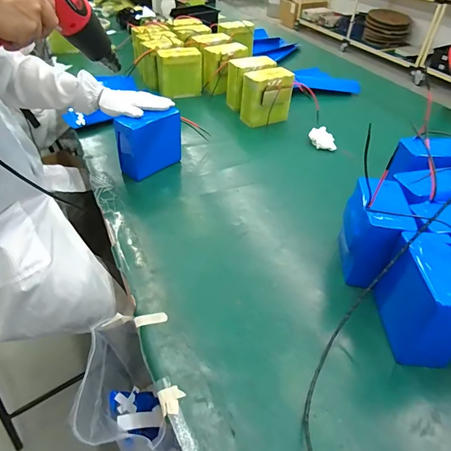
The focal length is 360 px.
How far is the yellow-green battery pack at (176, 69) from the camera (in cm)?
124.5
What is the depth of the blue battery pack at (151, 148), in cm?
89.0
